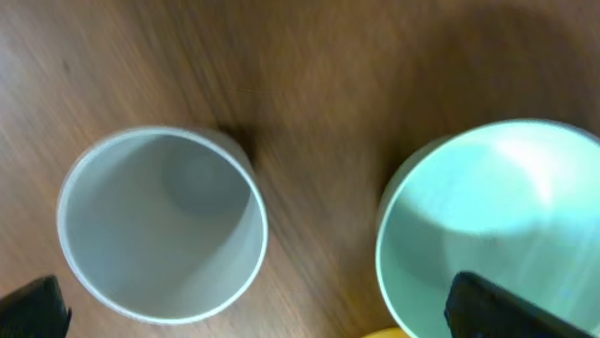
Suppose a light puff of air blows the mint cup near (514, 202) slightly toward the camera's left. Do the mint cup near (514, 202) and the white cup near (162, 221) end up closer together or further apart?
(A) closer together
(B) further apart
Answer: A
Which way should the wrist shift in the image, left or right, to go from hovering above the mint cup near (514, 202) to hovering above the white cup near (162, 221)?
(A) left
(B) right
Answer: A
